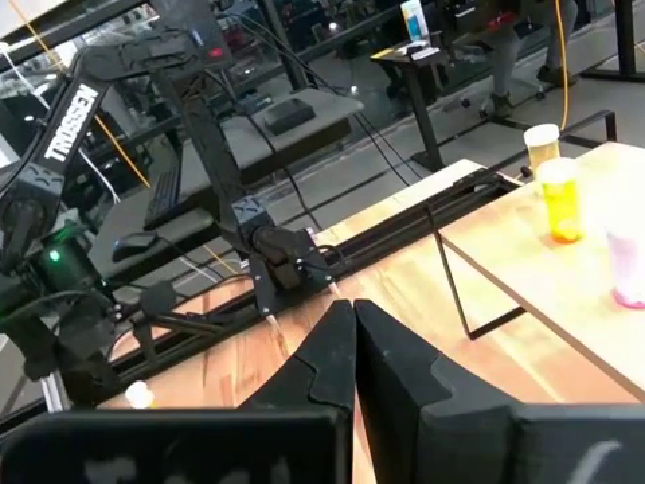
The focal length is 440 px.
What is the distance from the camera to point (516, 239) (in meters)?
0.37

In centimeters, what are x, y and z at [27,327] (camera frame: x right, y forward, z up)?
(-40.9, 59.4, -11.8)

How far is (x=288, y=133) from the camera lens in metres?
1.01

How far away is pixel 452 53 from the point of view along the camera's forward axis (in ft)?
7.13

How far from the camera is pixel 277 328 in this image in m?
0.65

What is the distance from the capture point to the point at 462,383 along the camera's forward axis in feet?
0.21

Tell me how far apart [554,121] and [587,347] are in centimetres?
288.2

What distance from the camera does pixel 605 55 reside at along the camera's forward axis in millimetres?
3120

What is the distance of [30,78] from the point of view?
3083 millimetres

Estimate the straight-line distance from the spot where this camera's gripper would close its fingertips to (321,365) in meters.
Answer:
0.04

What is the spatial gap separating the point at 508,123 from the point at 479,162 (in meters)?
0.54

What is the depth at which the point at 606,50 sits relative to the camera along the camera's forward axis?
10.488 ft

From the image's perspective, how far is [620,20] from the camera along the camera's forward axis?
8.709ft

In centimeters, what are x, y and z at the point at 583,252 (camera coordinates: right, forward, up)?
(19.3, 32.3, -0.7)

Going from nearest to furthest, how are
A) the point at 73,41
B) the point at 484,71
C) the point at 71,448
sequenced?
1. the point at 71,448
2. the point at 73,41
3. the point at 484,71

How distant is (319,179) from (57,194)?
3114 millimetres

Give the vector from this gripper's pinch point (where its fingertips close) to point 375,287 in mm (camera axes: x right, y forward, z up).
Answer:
(69, 534, -48)

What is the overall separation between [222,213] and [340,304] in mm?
563

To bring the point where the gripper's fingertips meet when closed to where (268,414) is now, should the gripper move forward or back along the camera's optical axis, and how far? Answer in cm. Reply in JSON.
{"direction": "back", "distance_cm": 7.4}

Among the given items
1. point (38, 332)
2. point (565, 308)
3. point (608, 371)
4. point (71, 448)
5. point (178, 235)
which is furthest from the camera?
point (178, 235)

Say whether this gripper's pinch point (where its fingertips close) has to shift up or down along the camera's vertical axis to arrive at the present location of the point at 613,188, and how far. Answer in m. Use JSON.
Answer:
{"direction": "up", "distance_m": 0.063}

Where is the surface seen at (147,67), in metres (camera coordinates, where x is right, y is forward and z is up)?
(-0.205, 0.504, 0.203)

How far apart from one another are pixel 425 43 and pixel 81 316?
7.614 ft

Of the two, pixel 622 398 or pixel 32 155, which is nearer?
pixel 622 398

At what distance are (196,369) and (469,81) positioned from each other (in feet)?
11.60

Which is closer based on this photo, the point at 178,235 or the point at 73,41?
the point at 178,235

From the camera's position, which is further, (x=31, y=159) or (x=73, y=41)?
(x=73, y=41)
